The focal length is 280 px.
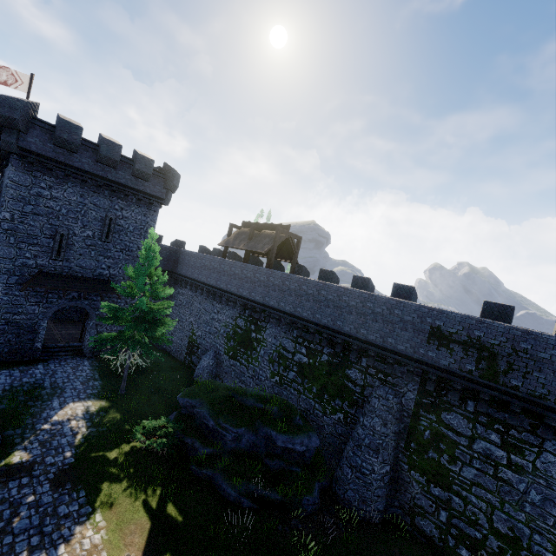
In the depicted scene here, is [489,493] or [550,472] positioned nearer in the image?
[550,472]

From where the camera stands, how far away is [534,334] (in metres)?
10.7

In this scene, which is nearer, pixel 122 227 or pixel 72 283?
pixel 72 283

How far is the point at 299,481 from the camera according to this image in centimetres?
1268

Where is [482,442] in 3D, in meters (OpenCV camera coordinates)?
(8.58, 6.91, 11.66)

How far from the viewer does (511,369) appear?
1101 centimetres

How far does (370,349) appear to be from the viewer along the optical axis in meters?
14.8

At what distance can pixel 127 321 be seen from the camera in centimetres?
1767

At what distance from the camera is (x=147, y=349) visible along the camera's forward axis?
54.1 feet

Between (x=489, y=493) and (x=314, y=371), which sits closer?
(x=489, y=493)

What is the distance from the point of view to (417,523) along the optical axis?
41.9ft

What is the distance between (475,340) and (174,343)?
25600mm

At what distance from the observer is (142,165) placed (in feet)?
73.9

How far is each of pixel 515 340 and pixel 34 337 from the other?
1133 inches

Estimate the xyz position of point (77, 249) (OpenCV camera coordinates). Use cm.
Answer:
(-1533, -216, 2128)

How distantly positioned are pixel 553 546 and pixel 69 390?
24.1 metres

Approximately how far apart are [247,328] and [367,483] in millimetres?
12367

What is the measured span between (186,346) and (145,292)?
940 cm

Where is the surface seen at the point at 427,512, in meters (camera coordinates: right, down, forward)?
(6.78, 10.59, 12.57)

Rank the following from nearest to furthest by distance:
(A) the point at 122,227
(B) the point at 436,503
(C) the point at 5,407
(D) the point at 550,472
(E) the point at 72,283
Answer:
(D) the point at 550,472 → (B) the point at 436,503 → (C) the point at 5,407 → (E) the point at 72,283 → (A) the point at 122,227

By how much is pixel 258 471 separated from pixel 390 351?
851cm

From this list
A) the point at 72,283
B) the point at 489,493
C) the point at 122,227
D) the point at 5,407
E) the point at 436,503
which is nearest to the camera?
the point at 489,493

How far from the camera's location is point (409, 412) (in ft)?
44.6
